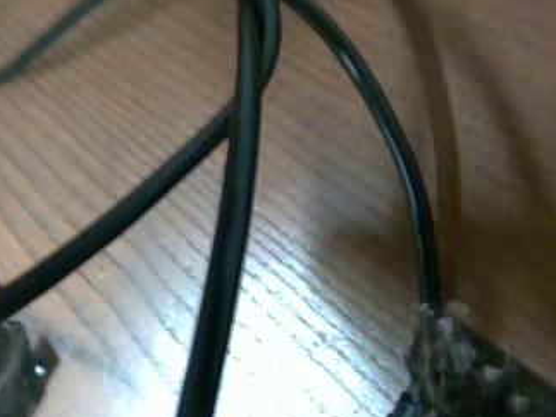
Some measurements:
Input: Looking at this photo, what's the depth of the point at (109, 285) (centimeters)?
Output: It's 17.0cm away.
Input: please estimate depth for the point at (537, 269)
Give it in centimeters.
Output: 12.8cm from the camera.
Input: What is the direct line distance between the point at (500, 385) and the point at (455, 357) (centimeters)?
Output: Looks like 0.8cm.
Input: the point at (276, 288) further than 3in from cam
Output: yes
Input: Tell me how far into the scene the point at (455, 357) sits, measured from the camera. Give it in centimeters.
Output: About 8.3cm.
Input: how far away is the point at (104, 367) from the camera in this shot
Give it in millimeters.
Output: Maybe 169mm.
